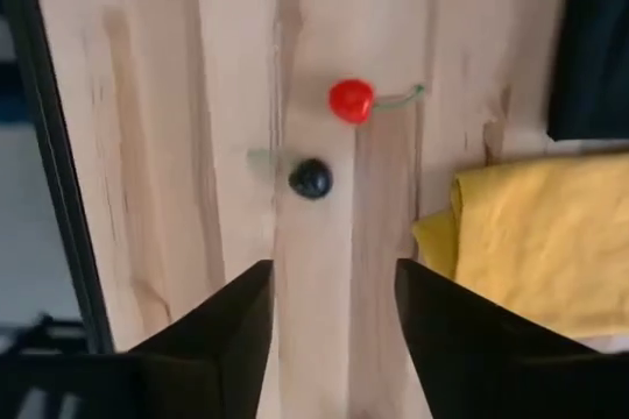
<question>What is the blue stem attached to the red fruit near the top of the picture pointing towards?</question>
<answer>The stem is green, not blue; it points right.</answer>
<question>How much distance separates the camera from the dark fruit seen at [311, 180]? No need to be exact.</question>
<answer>Around 22 cm</answer>
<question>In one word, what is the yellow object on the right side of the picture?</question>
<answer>Cloth</answer>
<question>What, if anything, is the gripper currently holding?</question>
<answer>Nothing</answer>
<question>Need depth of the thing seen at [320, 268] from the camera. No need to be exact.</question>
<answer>Around 26 cm</answer>
